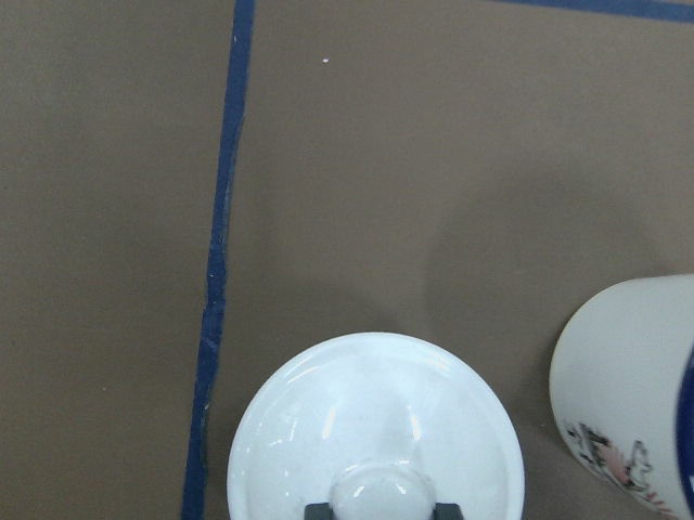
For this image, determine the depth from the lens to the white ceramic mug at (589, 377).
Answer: 19.7 centimetres.
